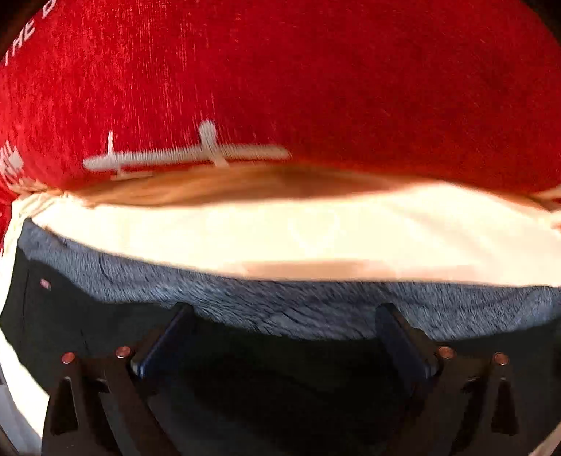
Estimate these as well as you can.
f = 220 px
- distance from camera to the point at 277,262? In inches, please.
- About 4.9 inches.
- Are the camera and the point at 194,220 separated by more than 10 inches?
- No.
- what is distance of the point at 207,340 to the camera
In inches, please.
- About 5.1 inches.
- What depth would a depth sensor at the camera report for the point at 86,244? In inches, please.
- About 6.3 inches.
